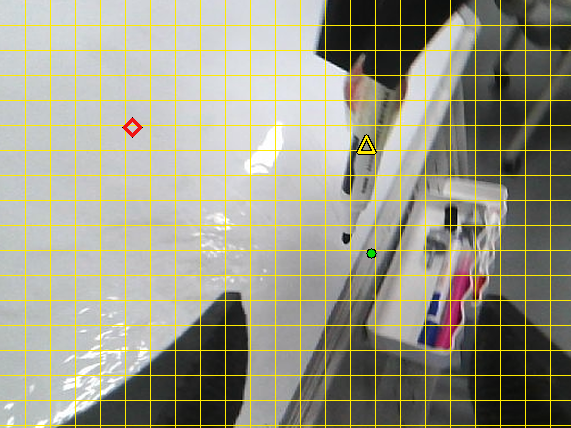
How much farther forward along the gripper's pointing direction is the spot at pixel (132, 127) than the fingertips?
231 mm.
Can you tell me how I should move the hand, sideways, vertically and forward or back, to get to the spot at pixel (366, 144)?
Right by 5 mm, up by 1 mm and forward by 126 mm.
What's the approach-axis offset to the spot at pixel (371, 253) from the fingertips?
262 mm.
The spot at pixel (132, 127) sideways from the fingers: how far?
Left by 133 mm.
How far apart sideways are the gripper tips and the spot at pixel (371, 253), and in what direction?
Right by 12 mm.
